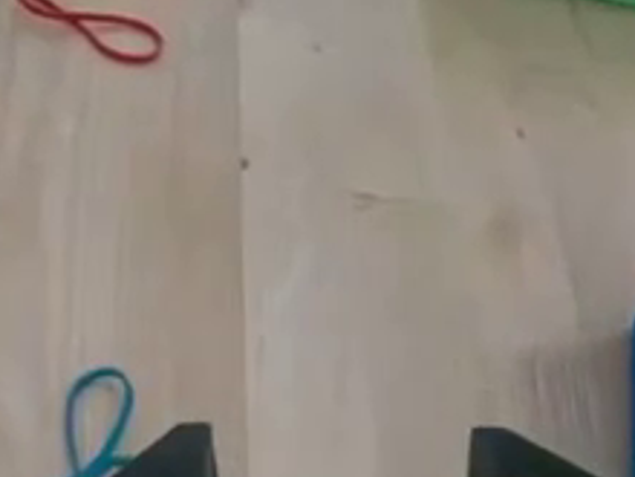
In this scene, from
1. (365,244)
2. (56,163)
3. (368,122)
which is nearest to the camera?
(56,163)

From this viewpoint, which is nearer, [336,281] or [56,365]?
[56,365]

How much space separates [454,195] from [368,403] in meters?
0.11

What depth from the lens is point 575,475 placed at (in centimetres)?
9.1

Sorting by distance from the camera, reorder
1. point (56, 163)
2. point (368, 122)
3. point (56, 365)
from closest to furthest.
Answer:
1. point (56, 365)
2. point (56, 163)
3. point (368, 122)

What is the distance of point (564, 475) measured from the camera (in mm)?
90

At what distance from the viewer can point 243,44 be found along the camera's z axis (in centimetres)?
42.3

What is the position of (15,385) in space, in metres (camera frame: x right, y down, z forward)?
(-0.098, 0.048, 0.295)

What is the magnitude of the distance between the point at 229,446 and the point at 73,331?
0.217ft

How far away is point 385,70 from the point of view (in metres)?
0.44

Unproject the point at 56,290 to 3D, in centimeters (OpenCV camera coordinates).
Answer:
(-9.1, 1.8, 32.0)

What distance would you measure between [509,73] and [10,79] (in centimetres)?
23.5

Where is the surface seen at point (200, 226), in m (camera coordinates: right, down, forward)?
(-0.045, -0.004, 0.356)

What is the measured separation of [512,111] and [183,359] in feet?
0.70

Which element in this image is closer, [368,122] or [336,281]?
[336,281]

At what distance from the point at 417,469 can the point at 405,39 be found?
22.0cm

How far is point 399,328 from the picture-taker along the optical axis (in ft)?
1.17

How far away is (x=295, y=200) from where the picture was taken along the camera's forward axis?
1.240 ft

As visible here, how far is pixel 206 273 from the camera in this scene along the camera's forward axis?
34.4cm

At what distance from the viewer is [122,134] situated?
371 mm

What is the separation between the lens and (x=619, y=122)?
0.47m

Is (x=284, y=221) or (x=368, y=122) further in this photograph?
(x=368, y=122)

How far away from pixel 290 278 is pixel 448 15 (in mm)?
191
